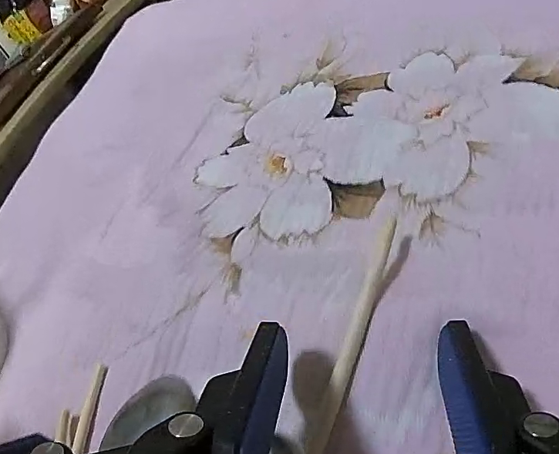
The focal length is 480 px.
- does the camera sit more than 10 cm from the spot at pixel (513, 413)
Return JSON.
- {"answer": false}
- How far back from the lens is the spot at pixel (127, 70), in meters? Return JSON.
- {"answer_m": 0.391}
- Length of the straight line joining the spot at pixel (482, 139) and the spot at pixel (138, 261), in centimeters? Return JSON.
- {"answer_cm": 15.9}
